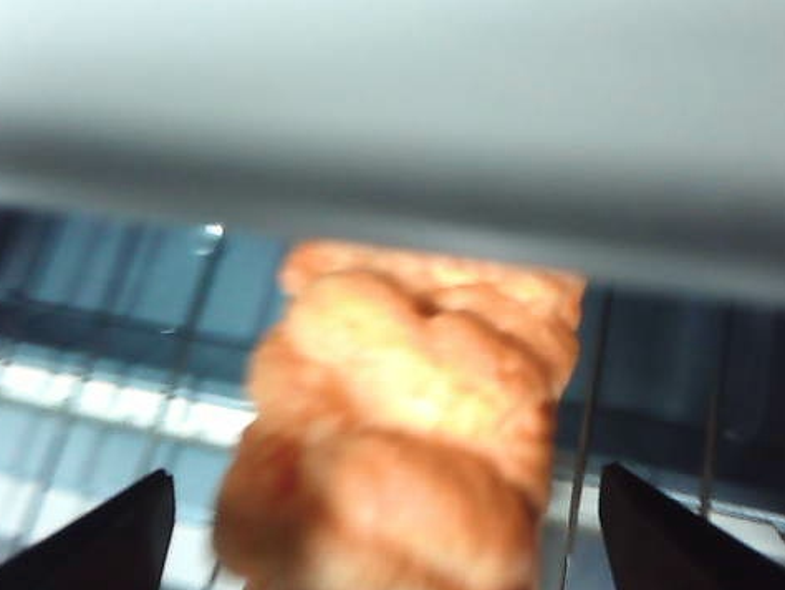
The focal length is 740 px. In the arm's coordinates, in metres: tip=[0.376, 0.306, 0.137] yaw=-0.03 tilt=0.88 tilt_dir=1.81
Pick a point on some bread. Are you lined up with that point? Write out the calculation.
Bread: at (398, 483)
Spot straight below the gripper: (391, 492)
Error right in the picture: about 0.006 m
Error up in the picture: about -0.004 m
Picture right, in the arm's axes = (cos(yaw), sin(yaw)) = (cos(-0.03), sin(-0.03)) = (1.000, -0.030)
Picture up, in the arm's axes = (-sin(yaw), cos(yaw)) = (0.030, 1.000)
Move = error right * picture right + error up * picture up = 0.006 * (1.000, -0.030) + (-0.004) * (0.030, 1.000) = (0.006, -0.004) m
Target = tip + move = (0.376, 0.306) + (0.006, -0.004) = (0.382, 0.302) m
Length of the move = sqrt(0.006^2 + (-0.004)^2) = 0.007 m
Lined up (within 0.02 m)? 0.007 < 0.02, so yes
